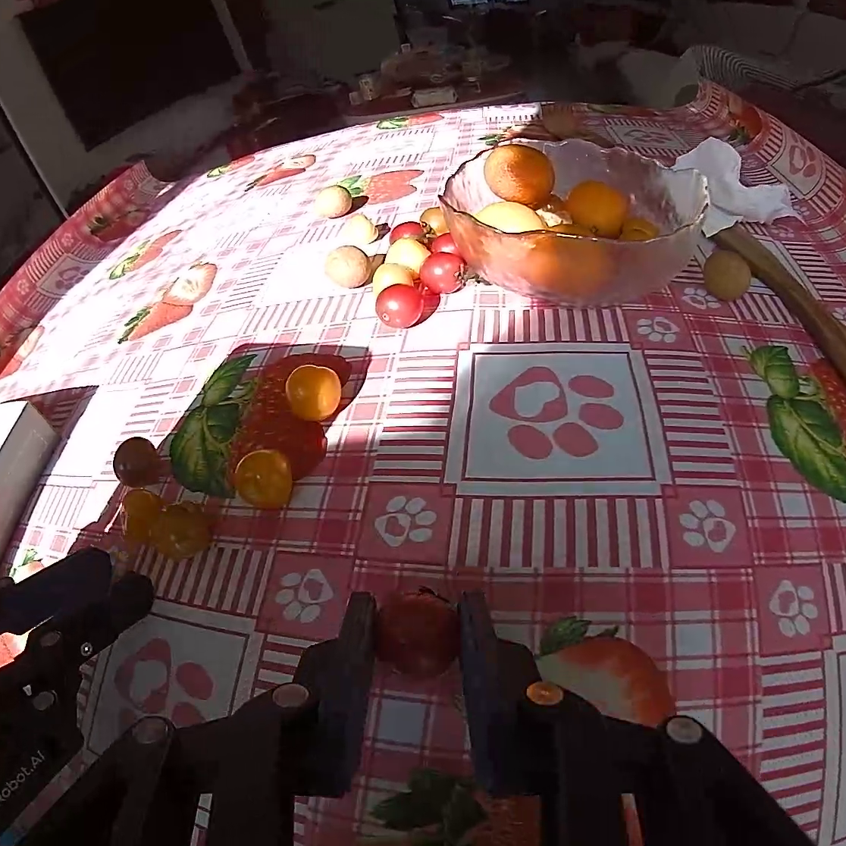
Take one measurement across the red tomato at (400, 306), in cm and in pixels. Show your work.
Actual span ≈ 2.1 cm
Edge pixels: (375, 306), (424, 306)
Apparent span = 424 - 375 = 49 px
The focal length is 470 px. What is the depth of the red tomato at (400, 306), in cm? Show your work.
Distance = focal length × actual span / apparent span = 470 × 2.1 / 49 = 20.1 cm
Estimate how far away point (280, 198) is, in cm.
34.7
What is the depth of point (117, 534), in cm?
17.6
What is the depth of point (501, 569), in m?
0.134
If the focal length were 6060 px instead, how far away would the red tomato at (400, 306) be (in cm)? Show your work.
Distance = focal length × actual span / apparent span = 6060 × 2.1 / 49 = 259.7 cm
